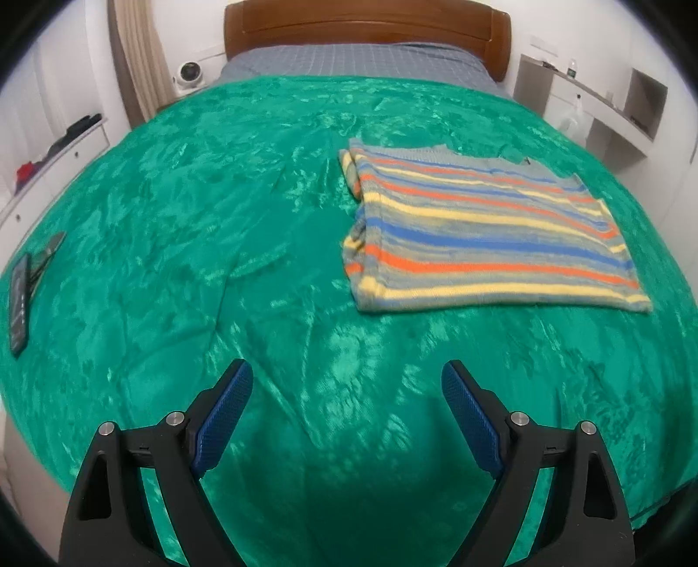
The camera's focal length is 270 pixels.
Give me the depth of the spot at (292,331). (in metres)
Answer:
Approx. 0.169m.
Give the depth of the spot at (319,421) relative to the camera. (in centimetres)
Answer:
Approx. 13.7cm.
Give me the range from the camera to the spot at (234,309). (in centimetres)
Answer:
Approx. 17.8cm.
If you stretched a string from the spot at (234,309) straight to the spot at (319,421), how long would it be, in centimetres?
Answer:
Approx. 9.7cm.
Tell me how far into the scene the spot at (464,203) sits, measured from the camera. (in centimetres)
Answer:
Approx. 22.9cm.
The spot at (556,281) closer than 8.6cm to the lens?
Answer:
No.
